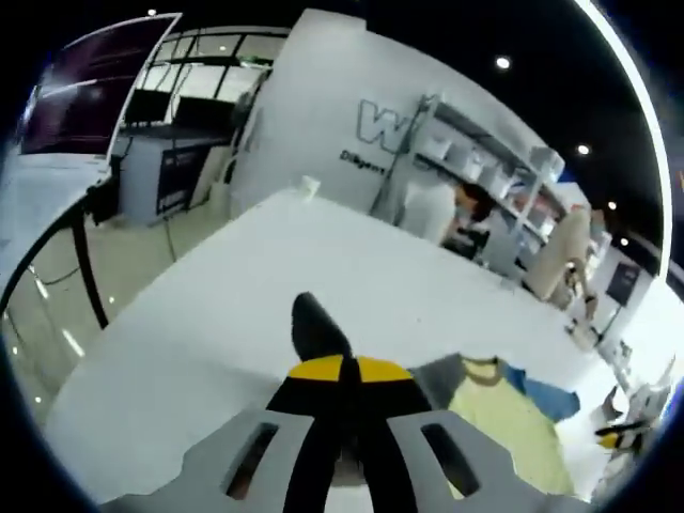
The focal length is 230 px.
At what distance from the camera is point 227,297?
29.1 centimetres

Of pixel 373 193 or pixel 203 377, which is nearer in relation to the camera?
pixel 203 377

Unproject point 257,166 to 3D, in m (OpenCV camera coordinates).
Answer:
(-1.055, -1.072, 2.347)

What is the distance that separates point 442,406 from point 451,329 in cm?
23.2

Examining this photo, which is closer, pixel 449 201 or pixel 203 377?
pixel 203 377

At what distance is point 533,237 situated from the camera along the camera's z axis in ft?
7.72

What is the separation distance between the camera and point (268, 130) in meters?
2.18

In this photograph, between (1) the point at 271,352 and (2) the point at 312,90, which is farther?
(2) the point at 312,90

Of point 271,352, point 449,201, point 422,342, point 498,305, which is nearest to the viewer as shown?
point 271,352

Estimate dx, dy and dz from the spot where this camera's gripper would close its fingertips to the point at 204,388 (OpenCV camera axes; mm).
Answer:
(-142, 81, 43)

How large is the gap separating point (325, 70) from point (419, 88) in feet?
3.58

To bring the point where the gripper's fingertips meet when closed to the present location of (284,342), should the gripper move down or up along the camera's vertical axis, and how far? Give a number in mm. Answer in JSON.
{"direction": "down", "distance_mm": 57}

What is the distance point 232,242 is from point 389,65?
8.842 ft

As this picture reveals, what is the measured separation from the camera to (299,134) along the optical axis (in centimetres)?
222.4

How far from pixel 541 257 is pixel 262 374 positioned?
1871mm

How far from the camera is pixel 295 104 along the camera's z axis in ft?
6.79

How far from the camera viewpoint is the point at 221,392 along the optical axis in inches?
6.84

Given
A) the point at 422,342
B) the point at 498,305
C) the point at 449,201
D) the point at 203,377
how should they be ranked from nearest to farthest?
1. the point at 203,377
2. the point at 422,342
3. the point at 498,305
4. the point at 449,201

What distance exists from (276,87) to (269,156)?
0.87 metres

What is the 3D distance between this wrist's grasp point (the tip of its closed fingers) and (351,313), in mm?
255

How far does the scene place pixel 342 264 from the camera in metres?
0.52

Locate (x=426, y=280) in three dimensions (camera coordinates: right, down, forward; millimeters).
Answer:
(230, 65, 630)

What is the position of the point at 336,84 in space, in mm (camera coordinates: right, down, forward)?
(-127, -1928, 1987)

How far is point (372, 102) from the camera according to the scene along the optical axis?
207.8 centimetres

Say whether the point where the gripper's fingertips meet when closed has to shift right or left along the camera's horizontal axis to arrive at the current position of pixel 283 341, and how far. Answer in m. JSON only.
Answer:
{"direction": "left", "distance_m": 0.080}

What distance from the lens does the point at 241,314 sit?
0.909 feet

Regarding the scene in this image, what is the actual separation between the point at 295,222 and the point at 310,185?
23.8 centimetres
